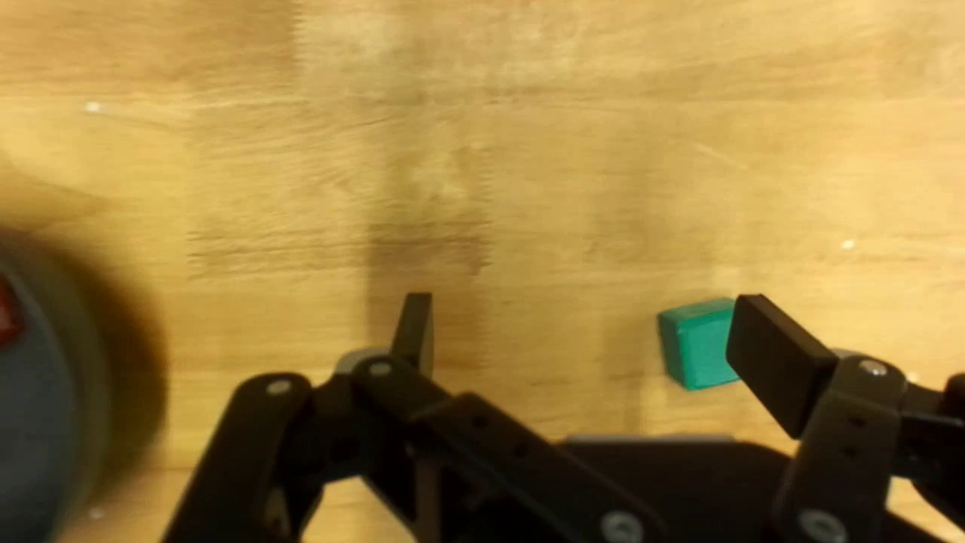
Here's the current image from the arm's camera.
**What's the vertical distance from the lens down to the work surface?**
approx. 256mm

